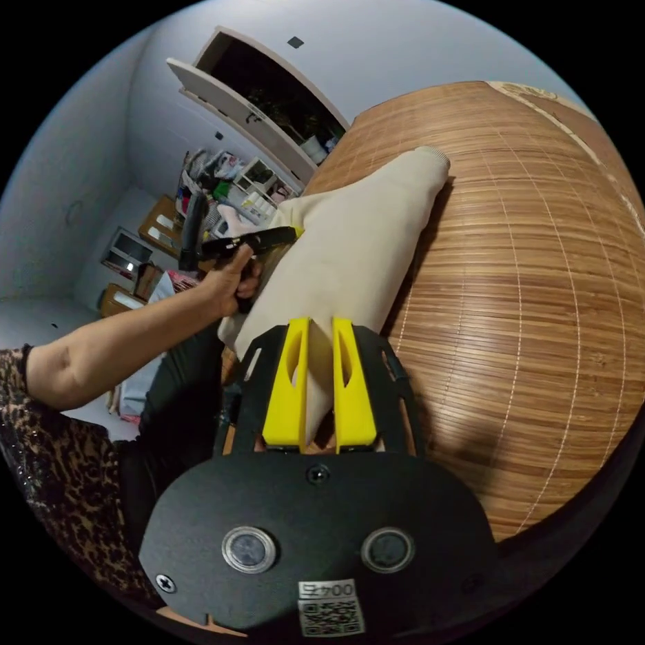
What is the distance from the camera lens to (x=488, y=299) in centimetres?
15.7

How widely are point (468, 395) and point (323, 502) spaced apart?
0.172m

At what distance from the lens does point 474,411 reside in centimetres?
13.1

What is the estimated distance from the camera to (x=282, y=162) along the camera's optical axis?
2085mm

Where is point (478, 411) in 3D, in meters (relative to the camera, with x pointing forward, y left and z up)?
(0.129, -0.142, -0.079)

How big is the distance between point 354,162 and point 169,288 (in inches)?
60.45

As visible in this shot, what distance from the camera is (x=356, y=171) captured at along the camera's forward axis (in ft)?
1.429

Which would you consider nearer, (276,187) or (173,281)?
(173,281)

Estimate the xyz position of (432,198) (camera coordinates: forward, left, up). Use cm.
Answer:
(21.3, -15.3, 17.6)

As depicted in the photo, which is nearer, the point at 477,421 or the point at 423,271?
the point at 477,421

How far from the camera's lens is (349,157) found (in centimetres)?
52.0

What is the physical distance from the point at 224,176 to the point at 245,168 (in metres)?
0.319

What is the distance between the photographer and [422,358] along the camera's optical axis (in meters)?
0.187

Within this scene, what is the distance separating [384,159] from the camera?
14.90 inches

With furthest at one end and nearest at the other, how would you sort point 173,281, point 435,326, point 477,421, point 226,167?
1. point 226,167
2. point 173,281
3. point 435,326
4. point 477,421

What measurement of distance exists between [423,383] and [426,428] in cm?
4.5

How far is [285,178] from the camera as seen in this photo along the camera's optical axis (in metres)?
2.372

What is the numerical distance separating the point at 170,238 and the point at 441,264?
5.508 meters

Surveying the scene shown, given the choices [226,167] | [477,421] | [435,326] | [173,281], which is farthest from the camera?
[226,167]

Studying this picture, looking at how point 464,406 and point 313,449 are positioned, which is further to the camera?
point 313,449

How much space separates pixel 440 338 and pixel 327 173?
0.663 m

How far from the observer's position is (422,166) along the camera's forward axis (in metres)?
0.209

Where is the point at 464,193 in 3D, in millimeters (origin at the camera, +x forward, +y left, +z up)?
(215, -223, 206)
